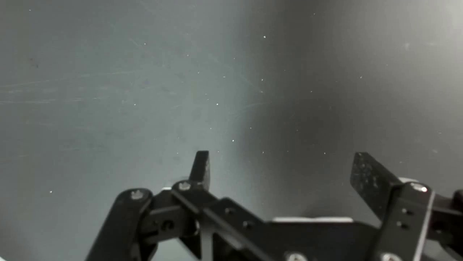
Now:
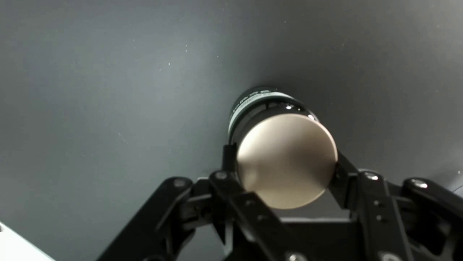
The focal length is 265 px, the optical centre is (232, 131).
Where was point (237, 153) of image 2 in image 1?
moved
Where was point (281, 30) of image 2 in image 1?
[301, 181]
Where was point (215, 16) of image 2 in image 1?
[258, 180]
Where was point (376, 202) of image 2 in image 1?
on the gripper
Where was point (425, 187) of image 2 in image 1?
on the gripper
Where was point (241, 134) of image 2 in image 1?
moved
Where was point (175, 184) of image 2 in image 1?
on the gripper
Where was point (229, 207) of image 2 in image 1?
on the gripper
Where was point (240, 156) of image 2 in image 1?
moved
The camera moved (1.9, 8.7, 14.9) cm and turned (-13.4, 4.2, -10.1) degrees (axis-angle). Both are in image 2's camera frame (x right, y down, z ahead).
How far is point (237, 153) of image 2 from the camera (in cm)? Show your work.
Match in image 1: it moved, so can't triangulate
Depth by eye ≈ 15.1 cm
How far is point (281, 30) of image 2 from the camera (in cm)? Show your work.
Match in image 1: (301, 181)
Lens distortion: small
With the camera's turn undone = (301, 181) rotated by (13.4, -4.2, 10.1) degrees = (275, 128)
Parallax in y = 128 - 30 = 98 px
Pixels from centre = 128 - 131 = -3 px
Depth = (focal length * move down - pixels from centre * move ahead) / parallax = (265 * 8.7 - (-3) * 14.9) / 98 = (2305.5 - (-44.7)) / 98 = 2350.2 / 98 = 24.0 cm
